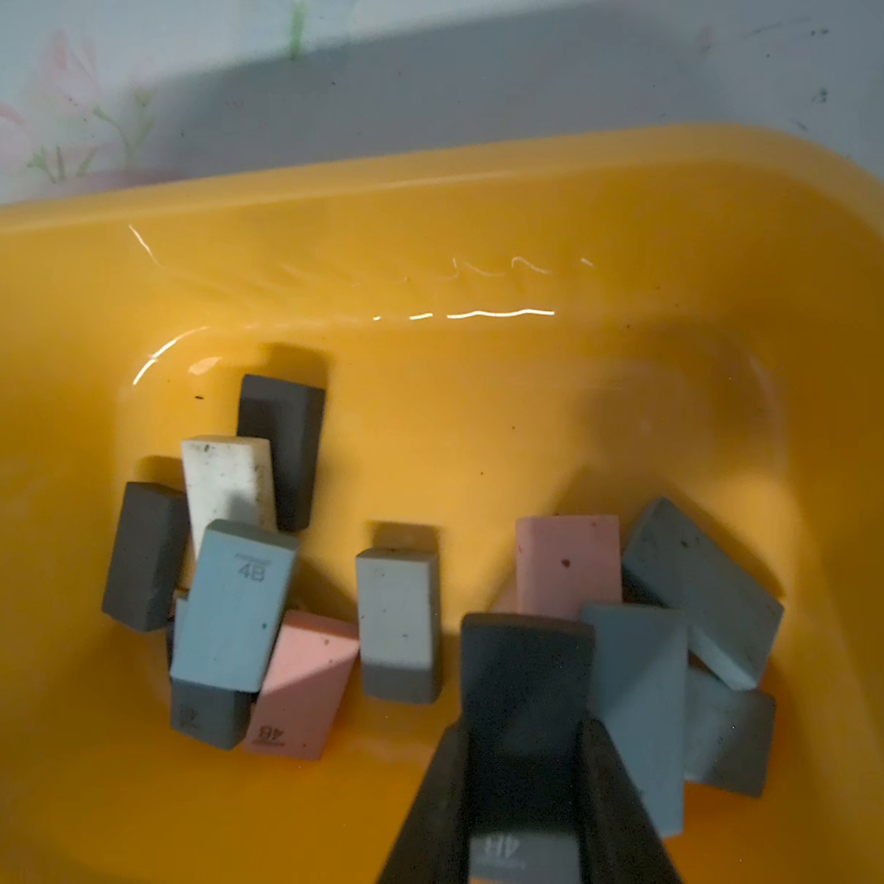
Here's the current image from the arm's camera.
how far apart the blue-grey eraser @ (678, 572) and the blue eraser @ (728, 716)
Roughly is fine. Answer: Roughly 4 cm
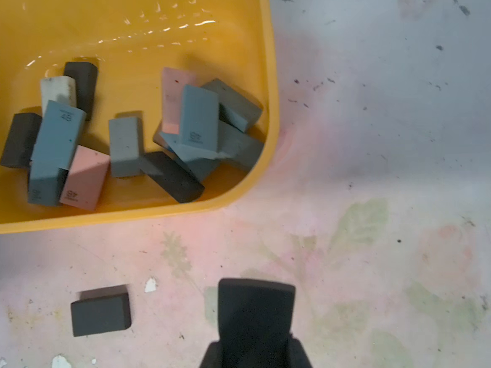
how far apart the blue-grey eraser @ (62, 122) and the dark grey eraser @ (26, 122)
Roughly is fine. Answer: Roughly 5 cm
